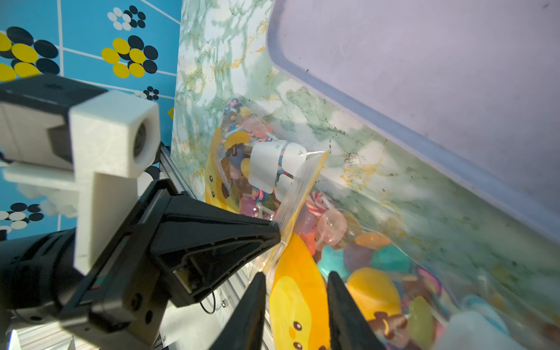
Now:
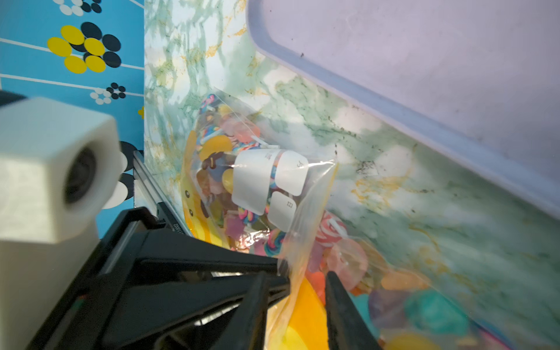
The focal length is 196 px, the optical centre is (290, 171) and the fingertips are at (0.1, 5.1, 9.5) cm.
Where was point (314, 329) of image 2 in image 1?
[304, 271]
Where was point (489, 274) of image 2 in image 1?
[433, 235]
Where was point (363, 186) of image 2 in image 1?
[349, 172]
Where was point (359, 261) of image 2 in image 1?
[340, 224]
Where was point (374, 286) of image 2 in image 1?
[349, 242]
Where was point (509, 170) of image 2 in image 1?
[443, 158]
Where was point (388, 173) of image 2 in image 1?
[367, 161]
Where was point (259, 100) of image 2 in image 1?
[273, 104]
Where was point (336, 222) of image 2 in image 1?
[327, 199]
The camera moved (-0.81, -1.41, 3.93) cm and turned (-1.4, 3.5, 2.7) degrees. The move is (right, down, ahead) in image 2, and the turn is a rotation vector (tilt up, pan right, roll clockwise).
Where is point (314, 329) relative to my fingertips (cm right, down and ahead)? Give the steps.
Same point in image 1: (304, 271)
Lens distortion: small
With the camera's turn undone = (304, 271) rotated by (1.4, -3.5, -2.7) degrees = (296, 264)
Shift in y = 264 - 329 = -65 px
Pixels from centre = 264 - 171 = 93 px
Depth = (focal length * move down - pixels from centre * move ahead) / shift = (196 * (-1.41) - 93 * 3.93) / (-65) = (-276.36 - 365.49) / (-65) = -641.85 / (-65) = 9.9 cm
Right of the camera ≈ 1.2 cm
Down from the camera ≈ 7.4 cm
Offset = (right, down, depth) - fingertips = (1.2, 7.4, 9.9) - (0.1, 5.1, 9.5) = (1.1, 2.3, 0.4) cm
Between the fingers? no
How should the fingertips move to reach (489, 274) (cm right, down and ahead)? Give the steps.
Same point in image 1: (433, 235)
Lens distortion: small
With the camera's turn undone = (433, 235) rotated by (1.4, -3.5, -2.7) degrees = (417, 221)
Shift in x = 417 - 489 = -72 px
Pixels from centre = 417 - 290 = 127 px
Depth = (focal length * move right - pixels from centre * move ahead) / shift = (196 * (-0.81) - 127 * 3.93) / (-72) = (-158.76 - 499.11) / (-72) = -657.87 / (-72) = 9.1 cm
Right of the camera ≈ 9.3 cm
Down from the camera ≈ 4.5 cm
Offset = (right, down, depth) - fingertips = (9.3, 4.5, 9.1) - (0.1, 5.1, 9.5) = (9.2, -0.6, -0.4) cm
Between the fingers? no
